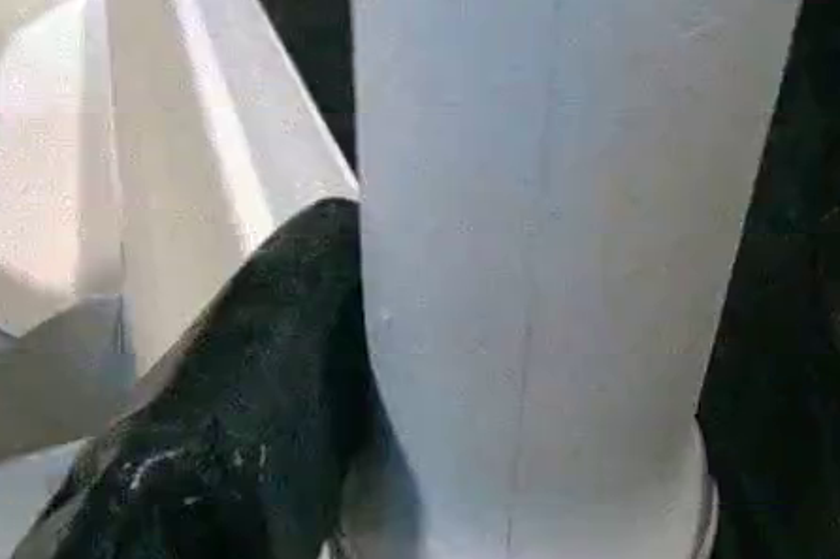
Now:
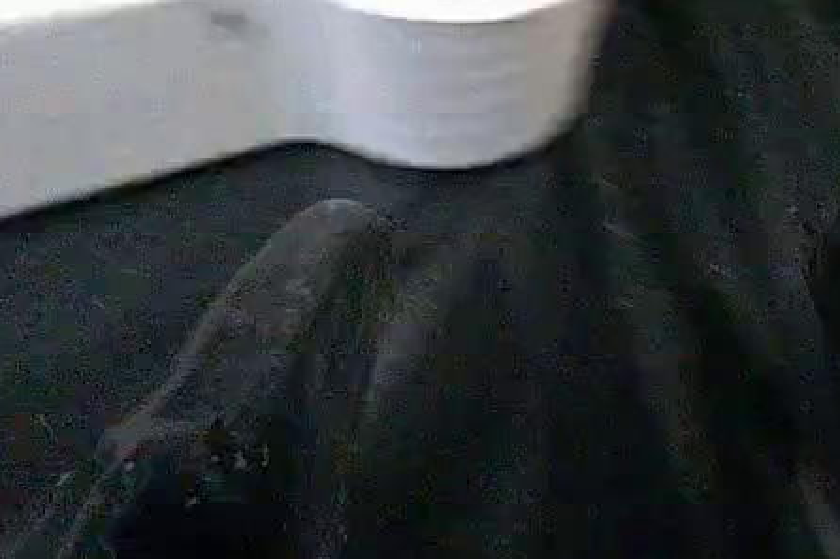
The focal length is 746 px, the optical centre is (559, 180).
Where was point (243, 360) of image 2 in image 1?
on the gripper
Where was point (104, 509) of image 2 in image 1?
on the gripper
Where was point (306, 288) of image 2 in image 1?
on the gripper
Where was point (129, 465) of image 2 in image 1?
on the gripper
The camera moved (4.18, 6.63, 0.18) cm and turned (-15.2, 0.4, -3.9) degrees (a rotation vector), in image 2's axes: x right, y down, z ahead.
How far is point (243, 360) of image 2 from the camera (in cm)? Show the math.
Same point in image 1: it moves with the camera, so can't triangulate
Depth by eye: about 6.7 cm
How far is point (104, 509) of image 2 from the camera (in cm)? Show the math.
Same point in image 1: it moves with the camera, so can't triangulate
Depth by eye: about 5.2 cm
